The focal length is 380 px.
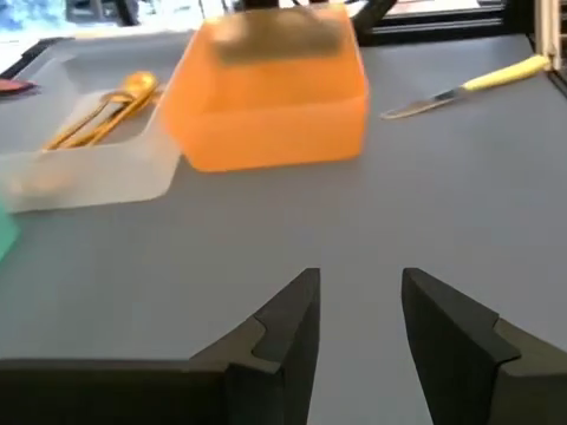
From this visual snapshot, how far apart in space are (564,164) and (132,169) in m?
0.383

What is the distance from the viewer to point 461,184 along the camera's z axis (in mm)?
323

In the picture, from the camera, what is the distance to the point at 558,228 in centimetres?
27.5

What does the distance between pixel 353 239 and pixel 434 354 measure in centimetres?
22.2

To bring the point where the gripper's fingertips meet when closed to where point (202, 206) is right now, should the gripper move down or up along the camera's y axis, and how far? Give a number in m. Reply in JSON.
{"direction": "up", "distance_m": 0.026}

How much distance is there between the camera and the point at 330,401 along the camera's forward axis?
21.9cm

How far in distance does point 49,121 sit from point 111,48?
133 mm

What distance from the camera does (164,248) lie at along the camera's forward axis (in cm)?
32.4

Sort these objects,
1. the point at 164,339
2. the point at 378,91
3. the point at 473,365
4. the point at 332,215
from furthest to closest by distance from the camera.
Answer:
the point at 378,91, the point at 332,215, the point at 164,339, the point at 473,365

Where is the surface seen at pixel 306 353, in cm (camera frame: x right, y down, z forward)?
(0.5, 2.8, 7.5)

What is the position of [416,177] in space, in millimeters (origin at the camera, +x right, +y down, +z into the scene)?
(121, -32, 338)

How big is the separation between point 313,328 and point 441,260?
0.221 metres

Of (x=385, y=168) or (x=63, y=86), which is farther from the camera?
(x=63, y=86)

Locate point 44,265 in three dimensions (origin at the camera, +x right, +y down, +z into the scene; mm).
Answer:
(-194, 43, 332)

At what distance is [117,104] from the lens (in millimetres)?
497

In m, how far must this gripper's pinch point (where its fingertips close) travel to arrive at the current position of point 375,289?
0.167

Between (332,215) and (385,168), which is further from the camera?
(385,168)

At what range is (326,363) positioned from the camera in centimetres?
23.5

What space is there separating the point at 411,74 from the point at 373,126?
0.121 metres

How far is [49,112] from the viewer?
47.9 cm

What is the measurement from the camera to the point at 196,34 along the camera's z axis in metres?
0.465

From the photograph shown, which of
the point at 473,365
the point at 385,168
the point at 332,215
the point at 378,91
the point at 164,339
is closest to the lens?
the point at 473,365

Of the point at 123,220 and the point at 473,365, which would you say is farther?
the point at 123,220

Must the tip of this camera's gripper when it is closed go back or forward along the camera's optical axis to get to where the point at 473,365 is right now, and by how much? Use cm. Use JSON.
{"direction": "back", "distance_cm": 4.5}

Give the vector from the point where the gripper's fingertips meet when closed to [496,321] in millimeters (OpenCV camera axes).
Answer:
(18, 0, -40)

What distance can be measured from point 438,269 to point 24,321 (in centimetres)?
30.3

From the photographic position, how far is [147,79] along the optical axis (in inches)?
19.57
